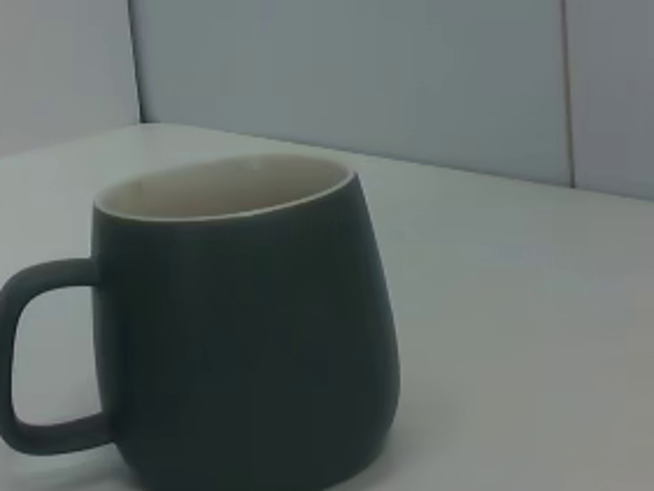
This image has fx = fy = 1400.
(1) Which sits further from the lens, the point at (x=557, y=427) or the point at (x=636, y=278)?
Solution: The point at (x=636, y=278)
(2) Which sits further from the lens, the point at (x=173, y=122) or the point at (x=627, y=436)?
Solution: The point at (x=173, y=122)
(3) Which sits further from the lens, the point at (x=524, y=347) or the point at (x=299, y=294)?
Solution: The point at (x=524, y=347)
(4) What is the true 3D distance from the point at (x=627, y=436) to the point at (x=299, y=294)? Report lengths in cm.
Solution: 11.1 cm
